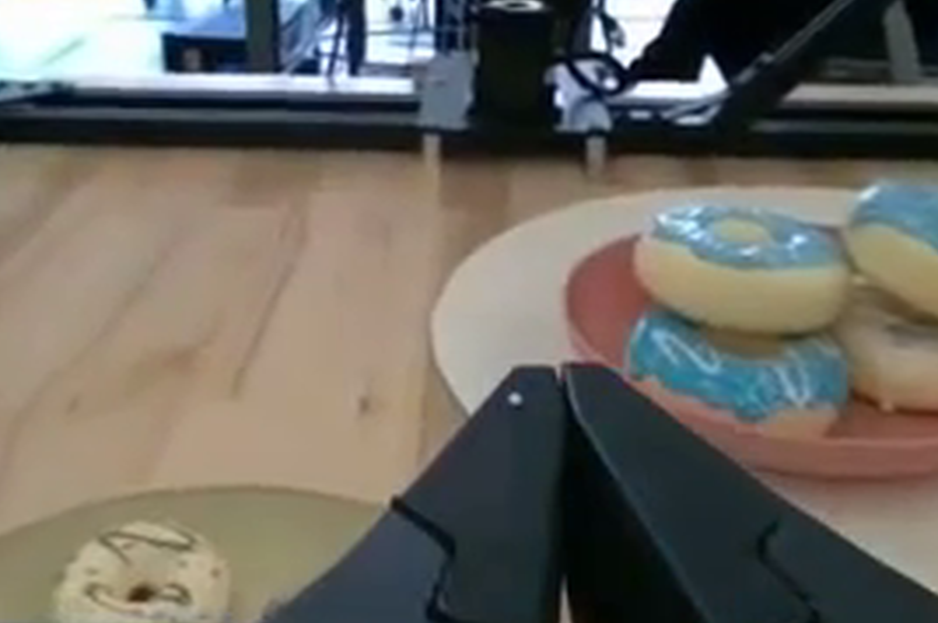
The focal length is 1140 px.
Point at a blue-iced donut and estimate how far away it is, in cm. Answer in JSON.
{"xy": [740, 267], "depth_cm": 41.9}
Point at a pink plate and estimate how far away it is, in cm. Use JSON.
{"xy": [887, 442], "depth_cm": 38.6}
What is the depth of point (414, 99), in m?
0.812
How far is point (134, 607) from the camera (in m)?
0.316
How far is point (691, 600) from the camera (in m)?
0.064
